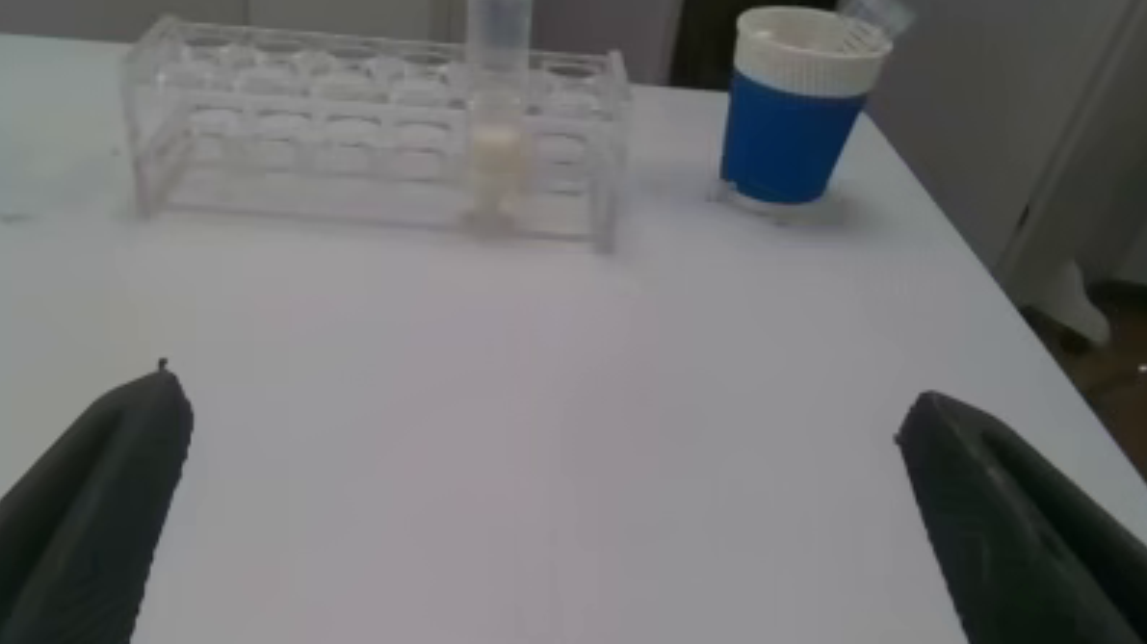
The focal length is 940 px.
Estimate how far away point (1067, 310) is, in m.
1.677
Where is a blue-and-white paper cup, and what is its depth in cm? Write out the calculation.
Location: (810, 53)
Edges: (794, 204), (817, 9)
Apparent size = √((817 - 794)² + (204 - 9)²) = 196 px
Real size ≈ 10.1 cm
Distance = focal length · real size / apparent size = 940 · 10.1 / 196 = 48.4 cm
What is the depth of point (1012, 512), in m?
0.093
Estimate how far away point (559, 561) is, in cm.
31.1
